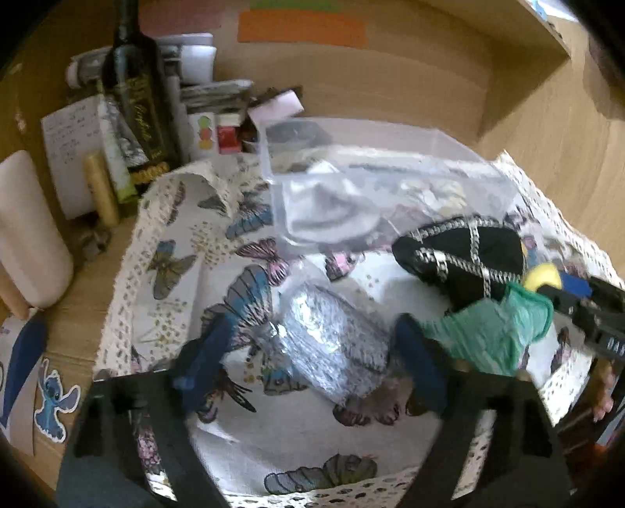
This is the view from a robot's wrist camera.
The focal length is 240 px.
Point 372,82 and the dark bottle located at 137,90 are 36.8 centimeters apart.
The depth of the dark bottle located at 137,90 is 13.8 centimeters.
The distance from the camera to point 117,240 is 21.0 centimeters.
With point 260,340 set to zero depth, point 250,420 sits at -4.2 centimeters.
